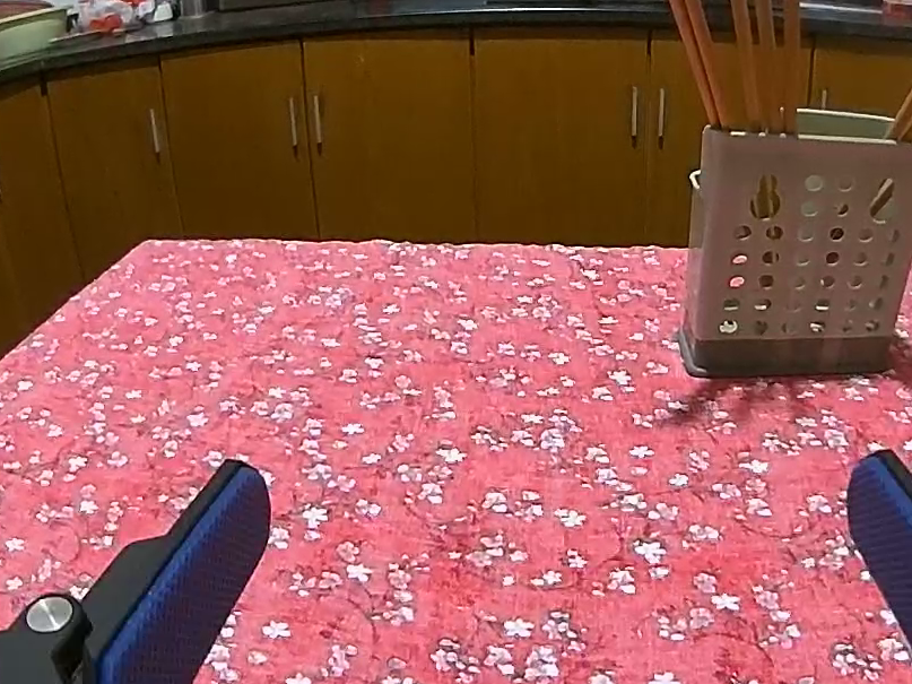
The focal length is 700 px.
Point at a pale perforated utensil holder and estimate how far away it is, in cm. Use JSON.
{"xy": [802, 239], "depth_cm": 36.1}
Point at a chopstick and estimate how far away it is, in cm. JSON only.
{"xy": [790, 111], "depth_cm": 32.9}
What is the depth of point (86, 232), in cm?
156.2
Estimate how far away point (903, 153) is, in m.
0.34
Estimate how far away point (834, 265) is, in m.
0.37
